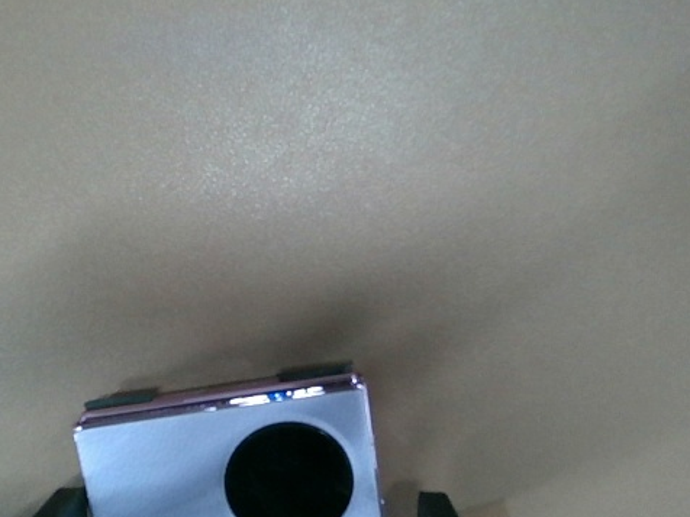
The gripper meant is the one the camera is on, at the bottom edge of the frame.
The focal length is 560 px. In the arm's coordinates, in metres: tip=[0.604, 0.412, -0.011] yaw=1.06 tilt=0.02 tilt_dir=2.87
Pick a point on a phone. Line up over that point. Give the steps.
Phone: at (234, 491)
Spot straight below the gripper: (256, 501)
Gap right in the picture: about -0.004 m
Gap up in the picture: about 0.015 m
Picture right, in the arm's axes = (cos(yaw), sin(yaw)) = (cos(1.06), sin(1.06)) = (0.489, 0.872)
Picture up, in the arm's axes = (-sin(yaw), cos(yaw)) = (-0.872, 0.489)
Move = gap right * picture right + gap up * picture up = -0.004 * (0.489, 0.872) + 0.015 * (-0.872, 0.489) = (-0.015, 0.004) m
Target = tip + move = (0.604, 0.412) + (-0.015, 0.004) = (0.589, 0.416) m
Length of the move = sqrt((-0.015)^2 + 0.004^2) = 0.016 m
Lined up already (within 0.02 m)? 0.016 < 0.02, so yes
